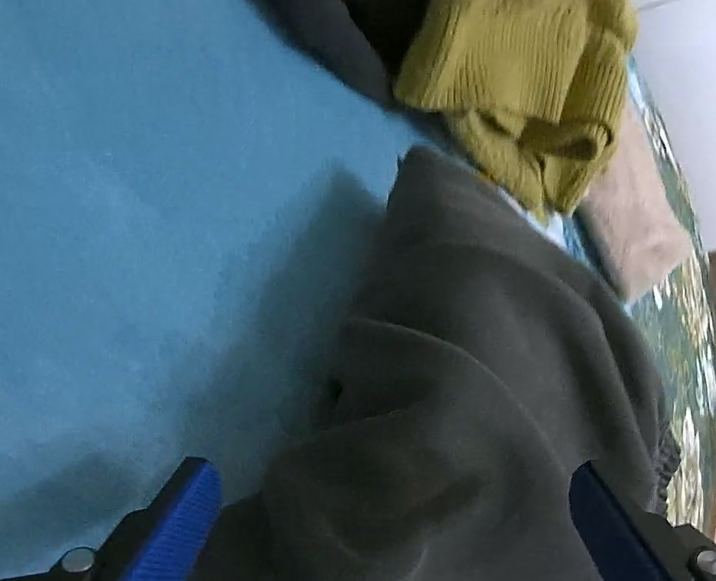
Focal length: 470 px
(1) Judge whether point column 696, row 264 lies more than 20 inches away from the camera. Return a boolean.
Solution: True
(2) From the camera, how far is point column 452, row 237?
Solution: 7.3 inches.
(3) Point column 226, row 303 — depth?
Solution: 6.7 inches.
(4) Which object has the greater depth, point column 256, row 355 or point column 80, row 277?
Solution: Point column 256, row 355.
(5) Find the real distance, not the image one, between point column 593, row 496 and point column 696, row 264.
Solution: 50.6 inches.
